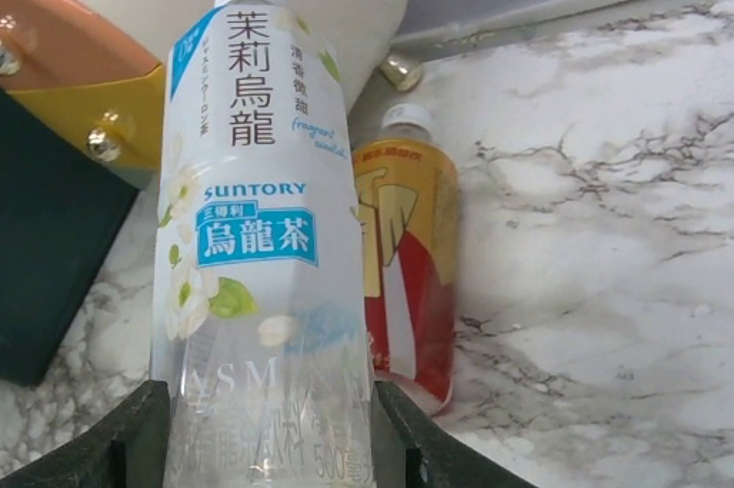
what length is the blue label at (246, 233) roughly 1.2 inches
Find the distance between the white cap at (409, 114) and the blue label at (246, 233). roughly 11.1 inches
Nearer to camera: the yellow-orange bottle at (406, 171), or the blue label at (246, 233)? the blue label
